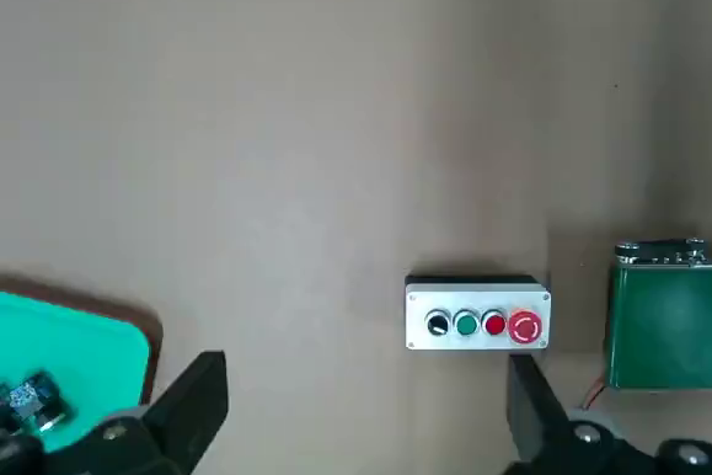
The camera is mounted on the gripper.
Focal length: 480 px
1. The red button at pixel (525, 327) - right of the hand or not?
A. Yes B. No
A.
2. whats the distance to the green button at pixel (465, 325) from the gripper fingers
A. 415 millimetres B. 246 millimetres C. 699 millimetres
A.
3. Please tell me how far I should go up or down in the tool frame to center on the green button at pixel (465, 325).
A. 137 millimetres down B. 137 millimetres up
A.
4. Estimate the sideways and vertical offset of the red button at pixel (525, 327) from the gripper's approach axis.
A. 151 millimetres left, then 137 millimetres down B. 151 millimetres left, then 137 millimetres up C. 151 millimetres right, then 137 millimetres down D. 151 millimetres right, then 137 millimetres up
C.
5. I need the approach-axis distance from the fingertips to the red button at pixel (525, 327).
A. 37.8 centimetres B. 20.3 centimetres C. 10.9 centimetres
A.
